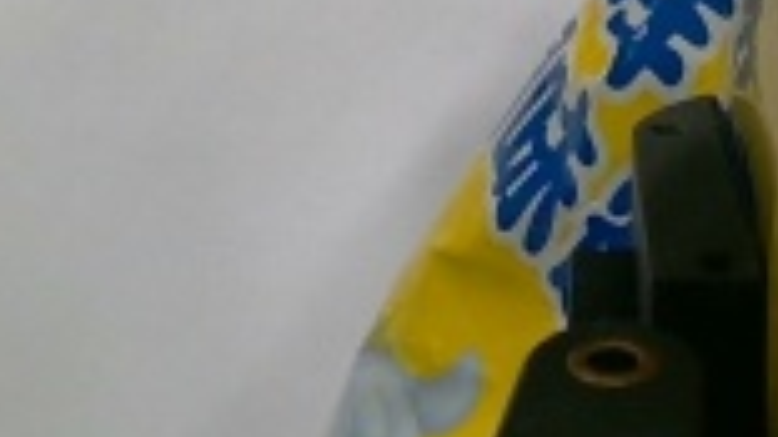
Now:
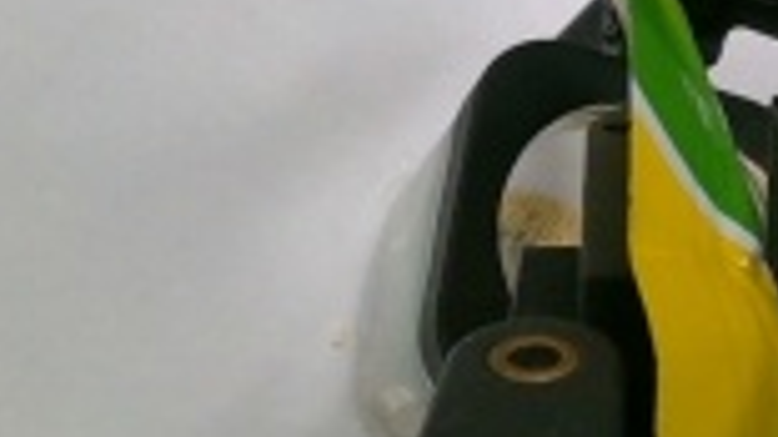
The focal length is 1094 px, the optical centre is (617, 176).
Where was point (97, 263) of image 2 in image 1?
[398, 222]
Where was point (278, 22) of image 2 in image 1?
[488, 56]
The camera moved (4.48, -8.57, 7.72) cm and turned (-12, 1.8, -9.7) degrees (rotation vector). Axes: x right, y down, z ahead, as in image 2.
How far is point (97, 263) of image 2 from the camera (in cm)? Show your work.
Same point in image 1: (398, 222)
Lens distortion: small
With the camera's turn undone = (398, 222) rotated by (12, -1.8, 9.7) degrees = (373, -50)
Parallax in y = -50 - 263 = -313 px
Pixels from centre = -50 - 176 = -226 px
Depth = (focal length · move down - pixels from centre · move ahead) / parallax = (1094 · (-8.57) - (-226) · 7.72) / (-313) = (-9375.58 - (-1744.72)) / (-313) = -7630.86 / (-313) = 24.4 cm
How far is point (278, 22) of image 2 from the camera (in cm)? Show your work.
Same point in image 1: (488, 56)
Lens distortion: small
With the camera's turn undone = (488, 56) rotated by (12, -1.8, 9.7) degrees = (489, -209)
Parallax in y = -209 - 22 = -231 px
Pixels from centre = -209 - 176 = -385 px
Depth = (focal length · move down - pixels from centre · move ahead) / parallax = (1094 · (-8.57) - (-385) · 7.72) / (-231) = (-9375.58 - (-2972.2)) / (-231) = -6403.38 / (-231) = 27.7 cm
